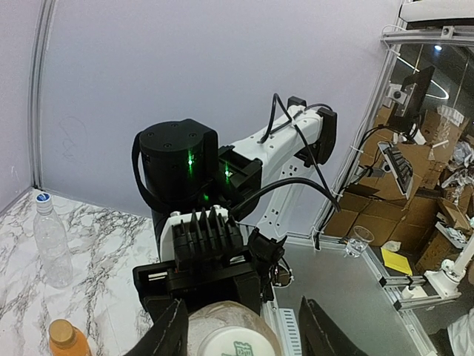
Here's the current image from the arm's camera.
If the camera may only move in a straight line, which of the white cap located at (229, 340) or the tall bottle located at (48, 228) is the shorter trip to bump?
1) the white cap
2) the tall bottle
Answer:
1) the white cap
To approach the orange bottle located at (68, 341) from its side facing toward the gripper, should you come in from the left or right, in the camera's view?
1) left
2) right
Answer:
2) right
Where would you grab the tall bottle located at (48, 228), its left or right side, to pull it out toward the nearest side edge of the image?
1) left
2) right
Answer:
1) left
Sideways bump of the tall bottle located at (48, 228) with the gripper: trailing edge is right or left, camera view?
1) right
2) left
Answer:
1) right
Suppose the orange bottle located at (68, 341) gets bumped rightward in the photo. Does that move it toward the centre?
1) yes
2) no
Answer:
1) yes
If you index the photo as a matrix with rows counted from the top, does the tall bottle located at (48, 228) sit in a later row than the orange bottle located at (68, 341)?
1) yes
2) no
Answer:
2) no
